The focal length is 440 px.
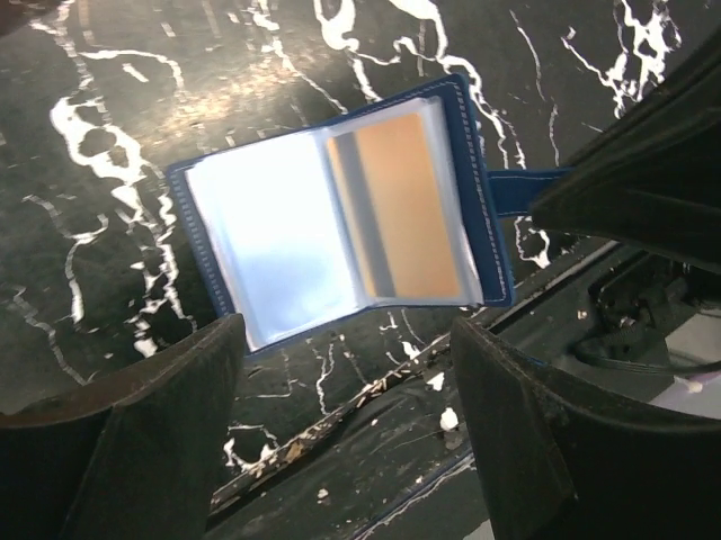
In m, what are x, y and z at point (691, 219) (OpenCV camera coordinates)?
(0.105, -0.017, 0.135)

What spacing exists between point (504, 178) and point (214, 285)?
0.463 ft

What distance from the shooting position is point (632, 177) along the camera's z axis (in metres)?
0.136

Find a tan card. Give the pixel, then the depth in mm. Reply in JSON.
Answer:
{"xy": [400, 208], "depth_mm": 210}

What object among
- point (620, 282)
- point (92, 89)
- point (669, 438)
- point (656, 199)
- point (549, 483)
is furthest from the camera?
point (620, 282)

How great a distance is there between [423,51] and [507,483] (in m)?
0.218

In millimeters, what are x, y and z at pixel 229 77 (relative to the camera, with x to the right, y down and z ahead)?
(-59, -94, 209)

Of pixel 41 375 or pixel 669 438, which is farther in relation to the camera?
pixel 41 375

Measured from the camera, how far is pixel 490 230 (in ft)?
0.607

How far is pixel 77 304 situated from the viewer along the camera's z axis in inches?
8.02

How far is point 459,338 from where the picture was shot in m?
0.136

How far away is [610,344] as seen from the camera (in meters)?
0.311

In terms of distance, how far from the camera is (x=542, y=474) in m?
0.078

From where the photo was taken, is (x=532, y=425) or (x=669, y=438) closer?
(x=669, y=438)

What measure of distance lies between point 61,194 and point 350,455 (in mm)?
208

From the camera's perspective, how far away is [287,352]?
24.0cm

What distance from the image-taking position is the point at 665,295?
319 mm
